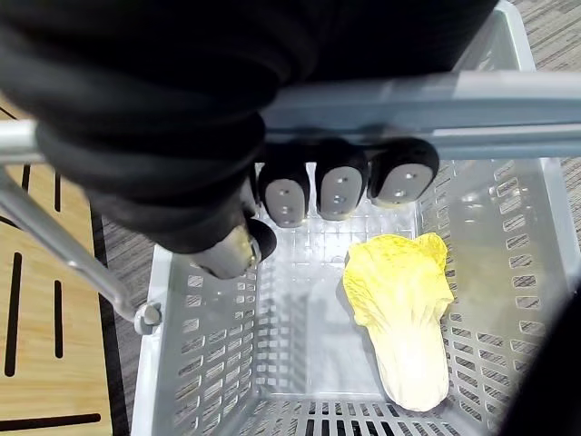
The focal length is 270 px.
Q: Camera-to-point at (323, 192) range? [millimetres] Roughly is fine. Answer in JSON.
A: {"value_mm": 90}
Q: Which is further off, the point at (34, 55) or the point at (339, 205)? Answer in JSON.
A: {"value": "point at (339, 205)"}
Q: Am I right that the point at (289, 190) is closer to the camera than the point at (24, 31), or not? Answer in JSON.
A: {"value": false}
